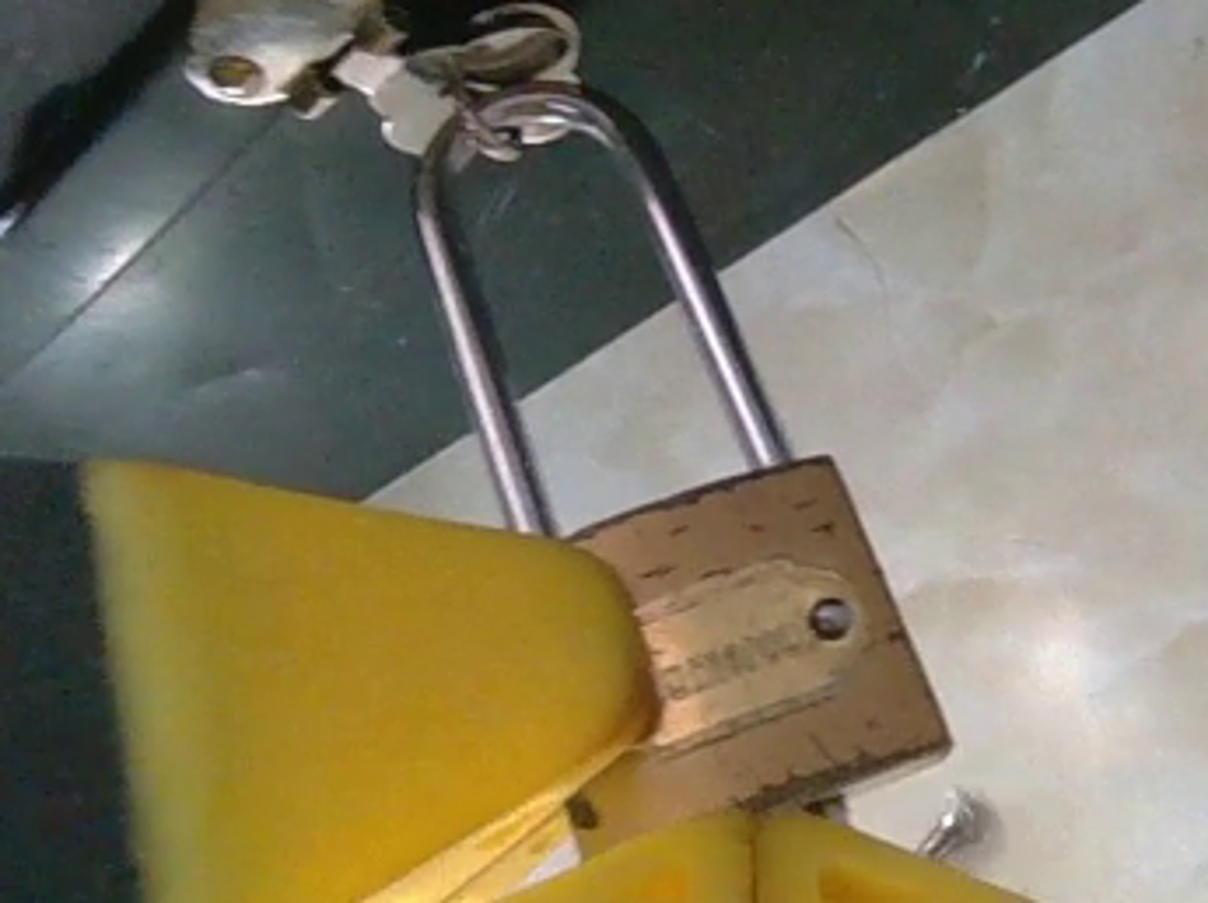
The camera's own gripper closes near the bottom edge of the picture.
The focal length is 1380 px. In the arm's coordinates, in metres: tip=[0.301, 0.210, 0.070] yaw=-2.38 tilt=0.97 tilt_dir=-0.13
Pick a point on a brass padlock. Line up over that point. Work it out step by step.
Brass padlock: at (754, 649)
Where the gripper would land: (1160, 828)
Offset right in the picture ≈ -0.003 m
Offset up in the picture ≈ 0.015 m
Picture right, in the arm's axes = (cos(yaw), sin(yaw)) = (cos(-2.38), sin(-2.38)) = (-0.724, -0.690)
Picture up, in the arm's axes = (-sin(yaw), cos(yaw)) = (0.690, -0.724)
Move = offset right * picture right + offset up * picture up = -0.003 * (-0.724, -0.690) + 0.015 * (0.690, -0.724) = (0.013, -0.009) m
New position = tip + move = (0.301, 0.210) + (0.013, -0.009) = (0.314, 0.201) m
Distance to move = sqrt(0.013^2 + (-0.009)^2) = 0.016 m
Lined up before the move (within 0.02 m)? 0.016 < 0.02, so yes
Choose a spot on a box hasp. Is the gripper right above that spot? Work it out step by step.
Box hasp: at (292, 36)
Where the gripper would land: (1160, 828)
Offset right in the picture ≈ -0.036 m
Offset up in the picture ≈ 0.068 m
Picture right, in the arm's axes = (cos(yaw), sin(yaw)) = (cos(-2.38), sin(-2.38)) = (-0.724, -0.690)
Picture up, in the arm's axes = (-sin(yaw), cos(yaw)) = (0.690, -0.724)
Move = offset right * picture right + offset up * picture up = -0.036 * (-0.724, -0.690) + 0.068 * (0.690, -0.724) = (0.073, -0.024) m
New position = tip + move = (0.301, 0.210) + (0.073, -0.024) = (0.374, 0.186) m
Distance to move = sqrt(0.073^2 + (-0.024)^2) = 0.077 m
Lined up (within 0.02 m)? 0.077 >= 0.02, so no
